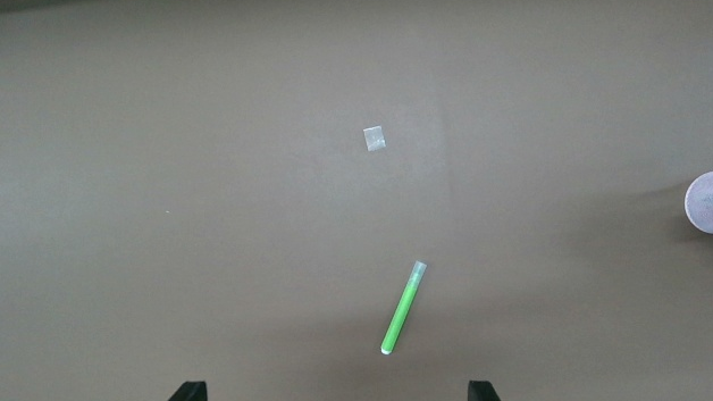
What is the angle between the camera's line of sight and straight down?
5 deg.
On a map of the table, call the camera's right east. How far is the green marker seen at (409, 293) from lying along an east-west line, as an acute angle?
68 deg.
